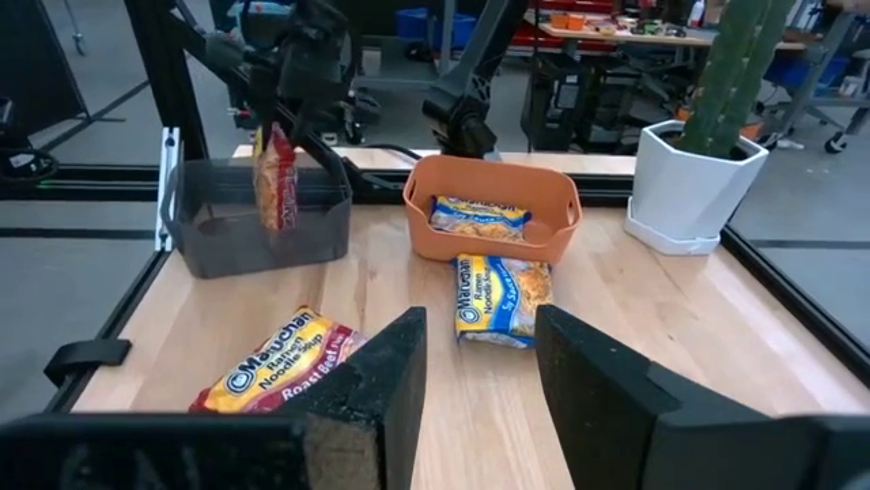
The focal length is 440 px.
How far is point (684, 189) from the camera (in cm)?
52.3
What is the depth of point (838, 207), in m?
2.468
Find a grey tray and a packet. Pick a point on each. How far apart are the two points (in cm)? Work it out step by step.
Grey tray: at (258, 223), depth ≈ 46.1 cm
Packet: at (276, 177), depth ≈ 45.9 cm
Gap in the image plane ≈ 5.2 cm
Depth gap = 46.1 - 45.9 = 0.2 cm
Straight-line distance = √(gap in the image plane² + depth gap²) = √(5.2² + 0.2²) = 5.2 cm
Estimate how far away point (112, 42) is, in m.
4.041
